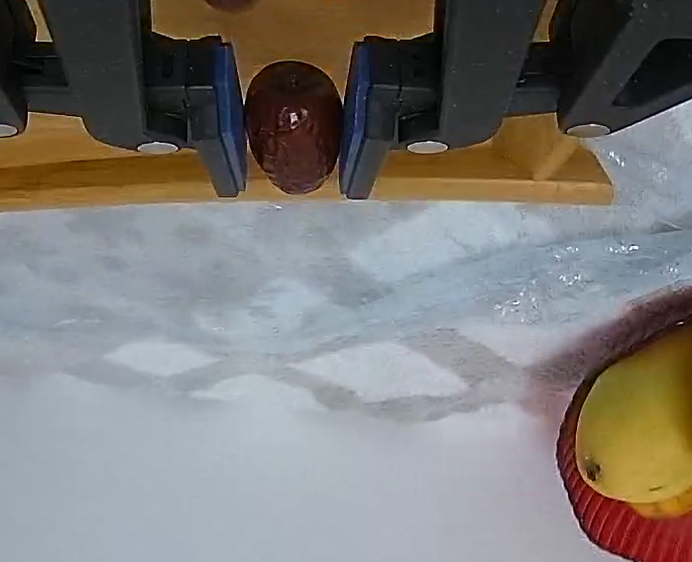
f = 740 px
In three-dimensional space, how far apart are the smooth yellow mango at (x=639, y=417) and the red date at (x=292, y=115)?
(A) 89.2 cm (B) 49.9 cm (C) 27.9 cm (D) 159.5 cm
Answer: (C) 27.9 cm
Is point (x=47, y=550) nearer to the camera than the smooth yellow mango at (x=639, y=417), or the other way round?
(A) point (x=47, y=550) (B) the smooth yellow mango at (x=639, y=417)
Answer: (B) the smooth yellow mango at (x=639, y=417)
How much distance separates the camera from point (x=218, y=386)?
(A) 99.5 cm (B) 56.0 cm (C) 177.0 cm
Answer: (B) 56.0 cm
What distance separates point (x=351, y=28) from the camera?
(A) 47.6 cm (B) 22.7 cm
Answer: (B) 22.7 cm
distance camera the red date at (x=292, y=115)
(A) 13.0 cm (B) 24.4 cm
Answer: (A) 13.0 cm
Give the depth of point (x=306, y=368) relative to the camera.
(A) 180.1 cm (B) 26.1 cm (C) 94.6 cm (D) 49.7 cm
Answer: (D) 49.7 cm
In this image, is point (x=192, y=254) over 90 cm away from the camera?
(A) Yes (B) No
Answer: (B) No
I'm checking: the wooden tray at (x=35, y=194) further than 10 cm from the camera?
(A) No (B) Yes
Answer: (B) Yes
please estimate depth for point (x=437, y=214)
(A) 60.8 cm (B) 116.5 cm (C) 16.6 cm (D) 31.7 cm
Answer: (D) 31.7 cm
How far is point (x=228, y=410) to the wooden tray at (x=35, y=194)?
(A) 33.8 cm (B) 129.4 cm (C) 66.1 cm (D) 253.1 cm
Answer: (A) 33.8 cm
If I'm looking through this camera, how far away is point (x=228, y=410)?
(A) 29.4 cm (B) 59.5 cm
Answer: (B) 59.5 cm
